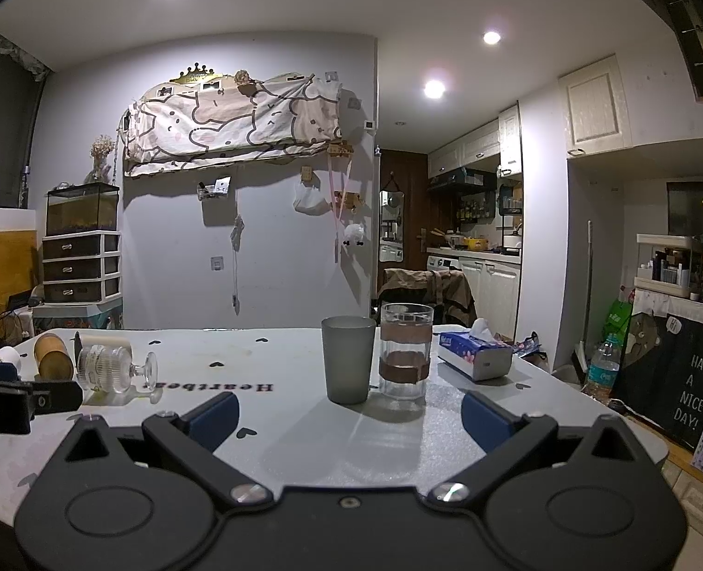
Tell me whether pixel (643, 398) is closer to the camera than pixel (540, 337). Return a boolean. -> true
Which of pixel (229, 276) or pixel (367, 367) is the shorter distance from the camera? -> pixel (367, 367)
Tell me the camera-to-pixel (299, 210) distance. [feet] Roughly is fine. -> 5 ft
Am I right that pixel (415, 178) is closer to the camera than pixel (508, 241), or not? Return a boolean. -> false
